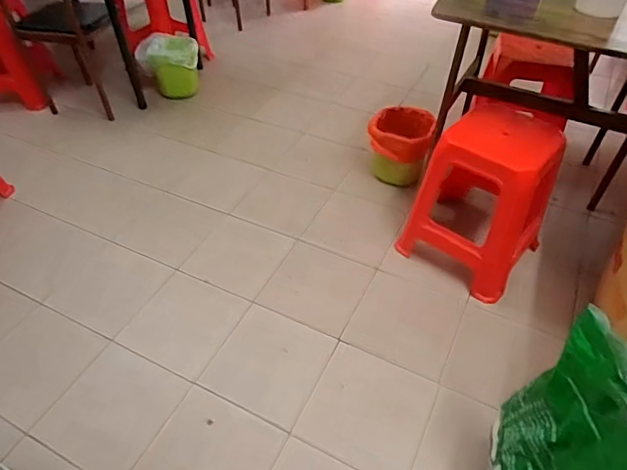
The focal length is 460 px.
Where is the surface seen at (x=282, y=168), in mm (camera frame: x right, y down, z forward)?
(-126, -269, 1872)

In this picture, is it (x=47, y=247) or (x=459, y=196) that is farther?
(x=459, y=196)

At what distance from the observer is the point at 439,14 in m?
1.206

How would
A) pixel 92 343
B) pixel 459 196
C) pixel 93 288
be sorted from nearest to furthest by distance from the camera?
pixel 92 343
pixel 93 288
pixel 459 196

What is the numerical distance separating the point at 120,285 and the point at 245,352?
45.8 cm

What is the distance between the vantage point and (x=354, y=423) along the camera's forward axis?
1.189 metres

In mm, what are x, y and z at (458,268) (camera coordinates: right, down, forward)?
(469, 108, 1504)

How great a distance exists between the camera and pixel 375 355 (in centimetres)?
130.9

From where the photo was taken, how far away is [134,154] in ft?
5.854

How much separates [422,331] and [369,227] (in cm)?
42.8

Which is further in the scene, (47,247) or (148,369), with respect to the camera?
(47,247)

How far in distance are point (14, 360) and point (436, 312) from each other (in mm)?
1216

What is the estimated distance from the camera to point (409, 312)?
140.7 cm

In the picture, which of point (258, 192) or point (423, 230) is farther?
point (258, 192)

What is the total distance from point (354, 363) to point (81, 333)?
78.3 cm

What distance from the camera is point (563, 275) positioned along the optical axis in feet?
5.065

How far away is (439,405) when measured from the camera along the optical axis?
3.947 feet

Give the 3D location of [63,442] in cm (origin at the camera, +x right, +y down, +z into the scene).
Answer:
(-62.5, 51.7, 115.6)

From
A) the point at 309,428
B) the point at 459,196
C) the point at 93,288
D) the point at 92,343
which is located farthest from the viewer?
the point at 459,196

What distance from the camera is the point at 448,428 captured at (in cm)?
116.3

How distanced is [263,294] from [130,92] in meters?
1.195

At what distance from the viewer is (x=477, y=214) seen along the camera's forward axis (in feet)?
5.580

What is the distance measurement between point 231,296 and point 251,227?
28.4 centimetres
